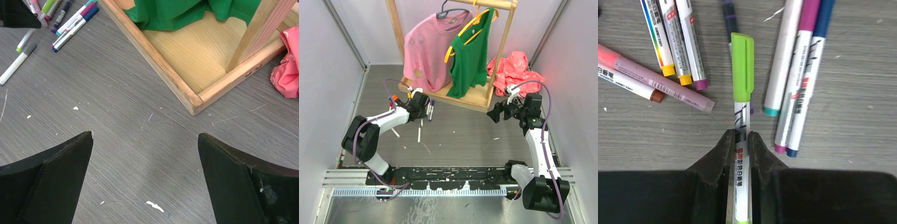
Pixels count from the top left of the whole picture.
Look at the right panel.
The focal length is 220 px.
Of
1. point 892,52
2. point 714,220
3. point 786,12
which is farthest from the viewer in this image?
point 892,52

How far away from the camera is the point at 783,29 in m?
0.161

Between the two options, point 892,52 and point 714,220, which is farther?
point 892,52

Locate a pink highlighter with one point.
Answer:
(622, 69)

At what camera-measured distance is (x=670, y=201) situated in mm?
35

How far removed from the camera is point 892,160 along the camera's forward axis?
20.2cm

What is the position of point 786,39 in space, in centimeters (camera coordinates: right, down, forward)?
(2.9, -5.4, 16.1)

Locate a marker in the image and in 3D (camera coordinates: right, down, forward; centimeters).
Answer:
(741,171), at (-0.4, 4.1, 14.8)

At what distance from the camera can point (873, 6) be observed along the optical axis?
0.560ft

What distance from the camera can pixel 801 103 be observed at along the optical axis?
17.4 centimetres

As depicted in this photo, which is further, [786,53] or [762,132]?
[762,132]

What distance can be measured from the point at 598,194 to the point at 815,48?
0.165m

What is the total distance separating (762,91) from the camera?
7.06 inches

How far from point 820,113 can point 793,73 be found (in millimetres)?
46

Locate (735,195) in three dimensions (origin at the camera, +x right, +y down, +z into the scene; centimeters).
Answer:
(-0.8, 5.9, 15.2)

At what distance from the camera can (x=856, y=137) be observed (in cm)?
19.4

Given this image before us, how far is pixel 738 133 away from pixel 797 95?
0.063 metres

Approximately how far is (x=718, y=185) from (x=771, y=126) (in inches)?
4.84

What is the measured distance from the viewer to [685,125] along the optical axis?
18.1cm
